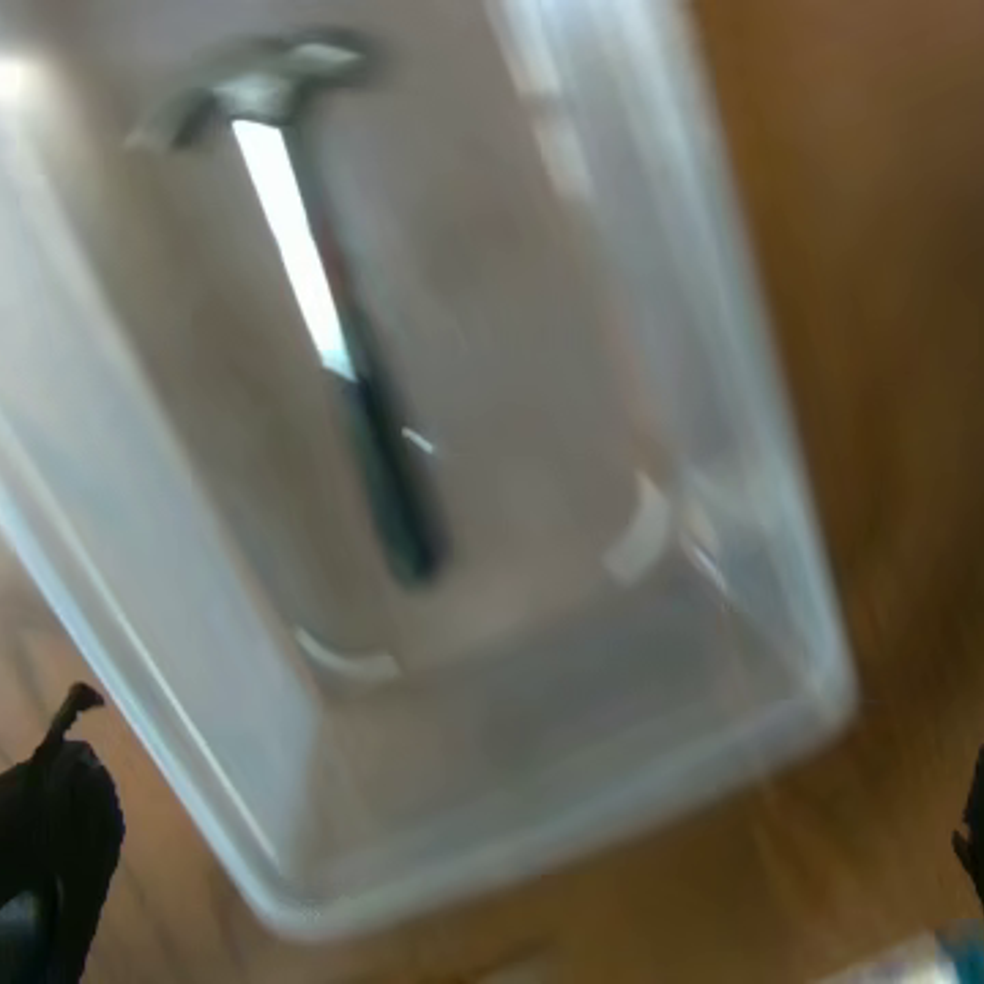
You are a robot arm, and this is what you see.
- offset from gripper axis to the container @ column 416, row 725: 5 centimetres to the left and 16 centimetres down
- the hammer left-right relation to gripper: left
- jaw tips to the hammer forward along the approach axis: 23 centimetres
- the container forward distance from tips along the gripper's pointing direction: 21 centimetres
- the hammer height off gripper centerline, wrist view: 7 centimetres up
